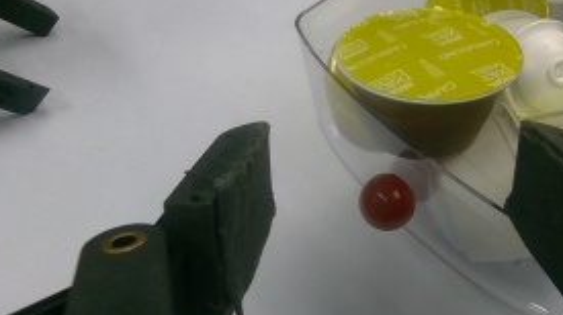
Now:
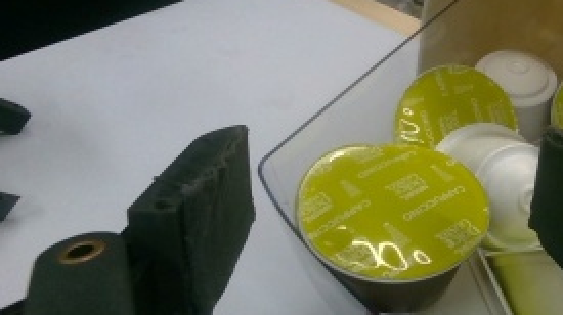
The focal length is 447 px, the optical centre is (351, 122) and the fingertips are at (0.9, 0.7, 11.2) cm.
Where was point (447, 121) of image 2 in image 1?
[479, 6]
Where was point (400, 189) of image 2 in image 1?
[436, 38]
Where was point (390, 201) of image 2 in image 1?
[425, 45]
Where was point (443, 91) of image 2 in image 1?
out of view
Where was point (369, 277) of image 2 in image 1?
[405, 98]
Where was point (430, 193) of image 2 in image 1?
[466, 42]
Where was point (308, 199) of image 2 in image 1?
[345, 43]
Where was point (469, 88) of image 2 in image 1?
out of view
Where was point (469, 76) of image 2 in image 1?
out of view
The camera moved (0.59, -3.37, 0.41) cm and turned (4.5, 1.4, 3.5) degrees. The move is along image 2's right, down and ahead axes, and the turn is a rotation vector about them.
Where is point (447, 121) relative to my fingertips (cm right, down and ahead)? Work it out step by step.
In image 1: (479, 6)
Lens distortion: small
With the camera's turn undone = (479, 6) rotated by (-4.5, -1.4, -3.5) degrees = (459, 36)
Shift in y = 36 - 121 = -85 px
Pixels from centre = 36 - 122 = -86 px
Depth = (focal length * move down - pixels from centre * move ahead) / shift = (447 * (-3.37) - (-86) * 0.41) / (-85) = (-1506.39 - (-35.26)) / (-85) = -1471.13 / (-85) = 17.3 cm
Right of the camera = (x - centre x) * depth / focal length = (447 - 351) * 17.3 / 447 = 3.7 cm
Down from the camera = (y - centre y) * depth / focal length = (121 - 122) * 17.3 / 447 = 0.0 cm
Offset = (right, down, depth) - fingertips = (3.7, 0.0, 17.3) - (0.9, 0.7, 11.2) = (2.8, -0.7, 6.1) cm
Between the fingers? no
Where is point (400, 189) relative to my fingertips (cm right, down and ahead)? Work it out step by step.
In image 1: (436, 38)
Lens distortion: small
With the camera's turn undone = (436, 38) rotated by (-4.5, -1.4, -3.5) degrees = (420, 70)
Shift in y = 70 - 189 = -119 px
Pixels from centre = 70 - 122 = -52 px
Depth = (focal length * move down - pixels from centre * move ahead) / shift = (447 * (-3.37) - (-52) * 0.41) / (-119) = (-1506.39 - (-21.32)) / (-119) = -1485.07 / (-119) = 12.5 cm
Right of the camera = (x - centre x) * depth / focal length = (400 - 351) * 12.5 / 447 = 1.4 cm
Down from the camera = (y - centre y) * depth / focal length = (189 - 122) * 12.5 / 447 = 1.9 cm
Offset = (right, down, depth) - fingertips = (1.4, 1.9, 12.5) - (0.9, 0.7, 11.2) = (0.5, 1.2, 1.3) cm
Between the fingers? maybe
